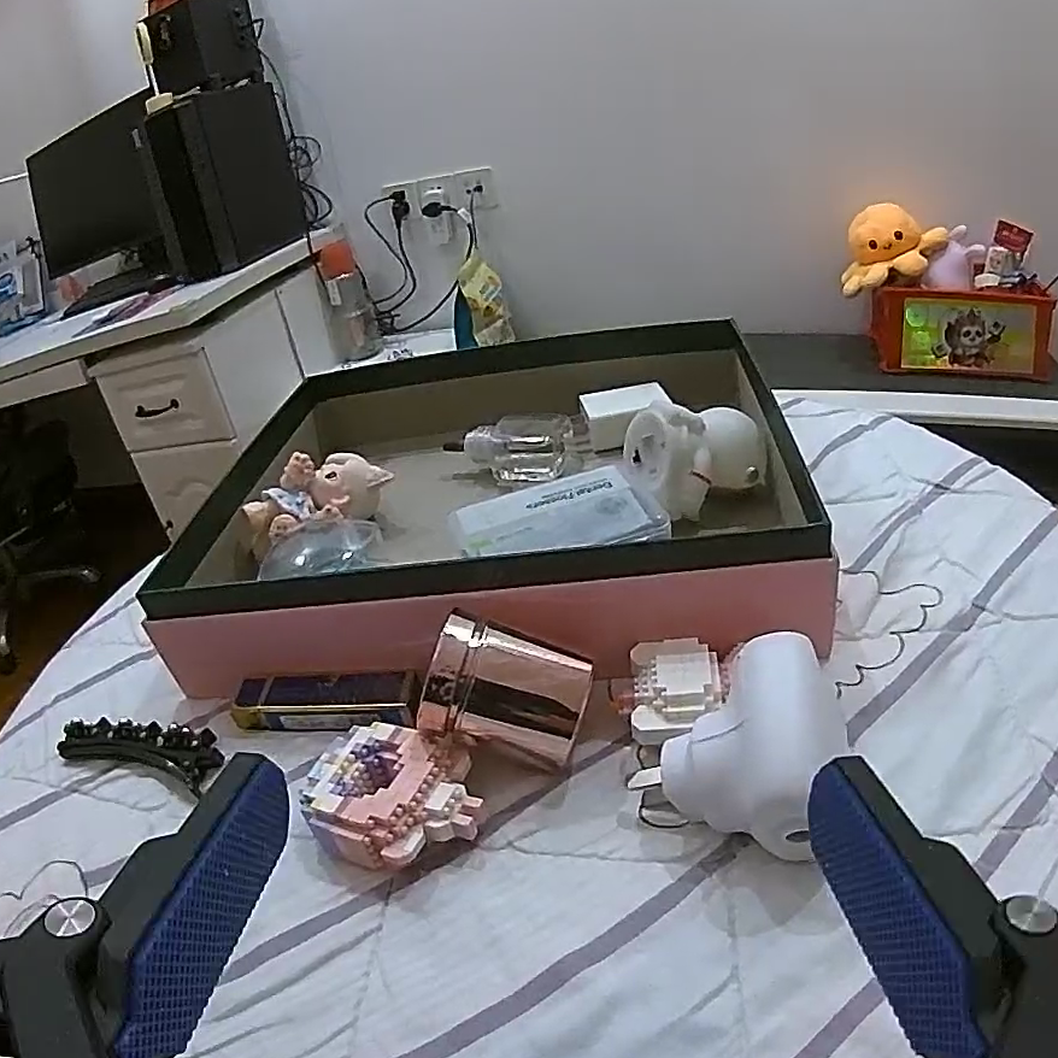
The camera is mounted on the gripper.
- Compared with the white charger block at (607, 407), does the rose-gold cup need the focus ring turned more toward minimum focus?
= yes
- If the camera focused exactly on the rose-gold cup, would the white charger block at (607, 407) be blurred because it lies behind the focus or in front of the focus?
= behind the focus
